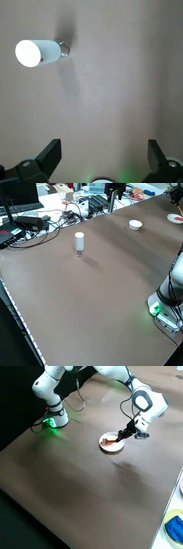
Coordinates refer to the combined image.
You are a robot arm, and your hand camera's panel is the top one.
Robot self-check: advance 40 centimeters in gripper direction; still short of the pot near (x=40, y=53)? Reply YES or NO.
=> NO
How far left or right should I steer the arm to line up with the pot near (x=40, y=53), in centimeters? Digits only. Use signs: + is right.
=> -15.9
